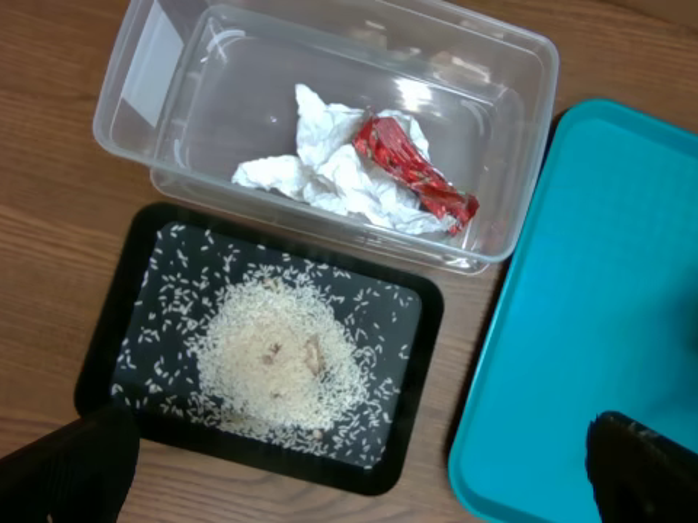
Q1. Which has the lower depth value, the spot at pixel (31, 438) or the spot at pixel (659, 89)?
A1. spot at pixel (31, 438)

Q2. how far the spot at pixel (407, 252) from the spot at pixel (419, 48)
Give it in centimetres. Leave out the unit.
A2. 18.5

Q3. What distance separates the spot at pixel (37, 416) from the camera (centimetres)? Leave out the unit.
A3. 41.1

